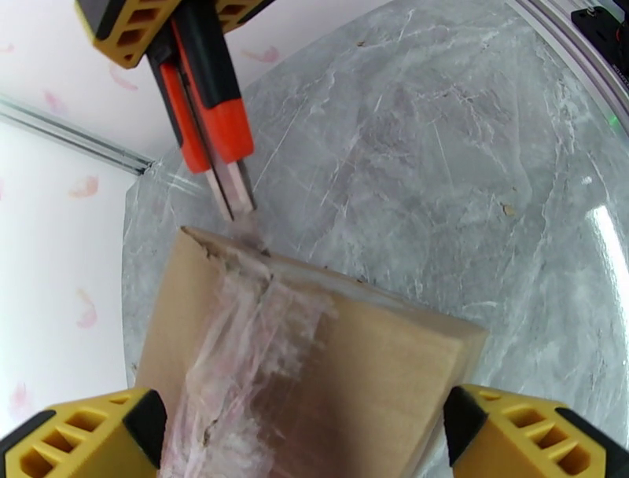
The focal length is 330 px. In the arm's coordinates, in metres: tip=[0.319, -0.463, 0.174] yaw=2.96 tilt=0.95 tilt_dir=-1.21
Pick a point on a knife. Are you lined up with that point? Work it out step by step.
Knife: at (207, 102)
Spot straight below the gripper: (436, 365)
Gap right in the image ≈ -0.013 m
Gap up in the image ≈ 0.089 m
Image right, in the arm's axes = (cos(yaw), sin(yaw)) = (cos(2.96), sin(2.96)) = (-0.984, 0.181)
Image up, in the arm's axes = (-sin(yaw), cos(yaw)) = (-0.181, -0.984)
Move = gap right × image right + gap up × image up = -0.013 × (-0.984, 0.181) + 0.089 × (-0.181, -0.984) = (-0.003, -0.090) m
Goal = tip + move = (0.319, -0.463) + (-0.003, -0.090) = (0.316, -0.553) m
Distance to move = √((-0.003)² + (-0.090)²) = 0.090 m
Lined up (within 0.02 m)? 0.090 ≥ 0.02, so no
